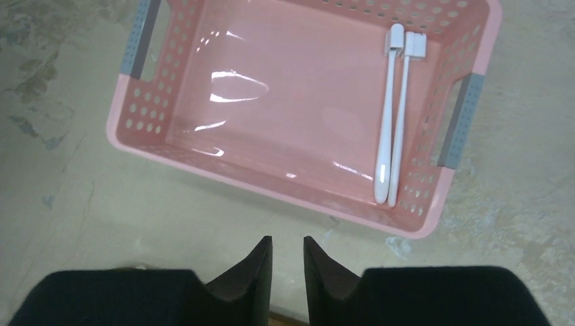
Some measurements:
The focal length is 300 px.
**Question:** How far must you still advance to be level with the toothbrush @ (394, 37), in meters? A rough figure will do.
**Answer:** 0.22

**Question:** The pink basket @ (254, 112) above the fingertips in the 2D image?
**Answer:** yep

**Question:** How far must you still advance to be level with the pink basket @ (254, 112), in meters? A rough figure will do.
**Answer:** 0.20

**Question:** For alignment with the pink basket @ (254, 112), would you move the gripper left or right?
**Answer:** left

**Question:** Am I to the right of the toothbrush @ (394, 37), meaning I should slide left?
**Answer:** nope

